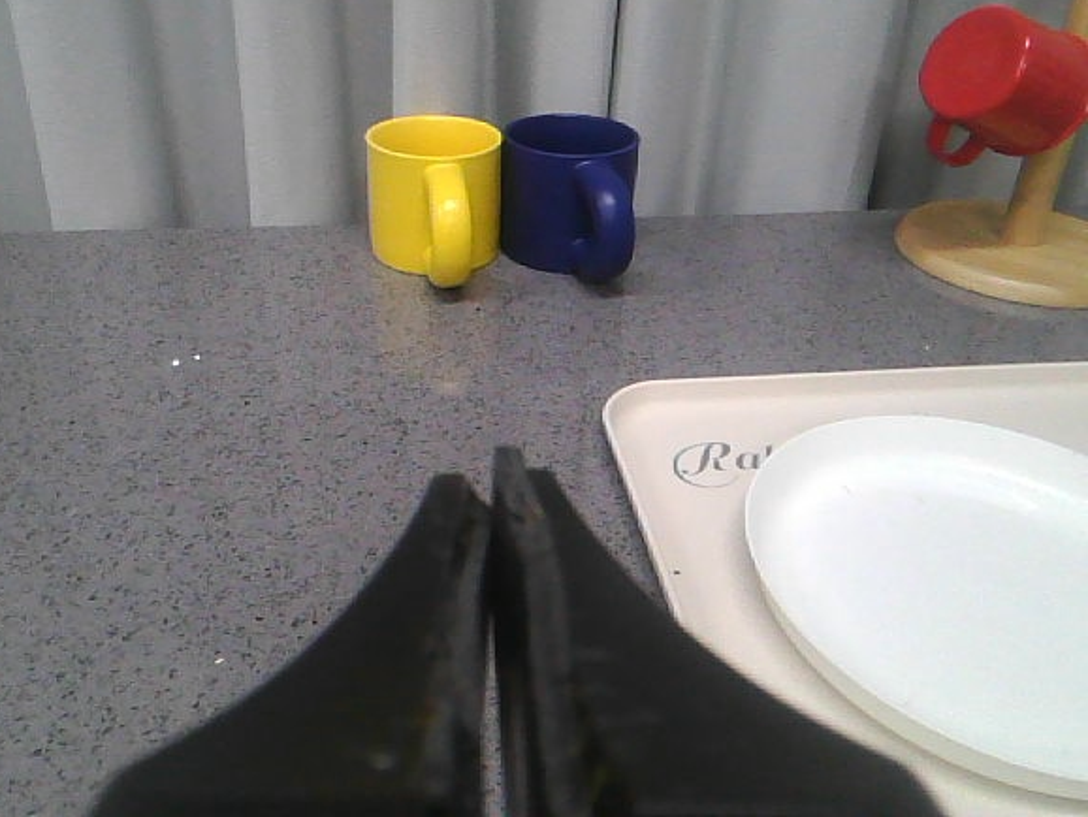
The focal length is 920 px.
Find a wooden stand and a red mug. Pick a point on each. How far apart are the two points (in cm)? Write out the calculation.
Wooden stand: at (1019, 251), depth ≈ 61.1 cm
Red mug: at (1002, 74), depth ≈ 50.7 cm
Offset across the image ≈ 11.2 cm
Depth offset = 61.1 - 50.7 = 10.4 cm
Distance = sqrt(offset across the image^2 + depth offset^2) = sqrt(11.2^2 + 10.4^2) = 15.3 cm
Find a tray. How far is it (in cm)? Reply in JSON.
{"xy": [693, 441], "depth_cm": 44.2}
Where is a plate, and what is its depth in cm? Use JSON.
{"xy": [919, 543], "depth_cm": 38.1}
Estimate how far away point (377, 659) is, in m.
0.075
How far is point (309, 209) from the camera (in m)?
0.667
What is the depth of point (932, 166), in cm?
70.2
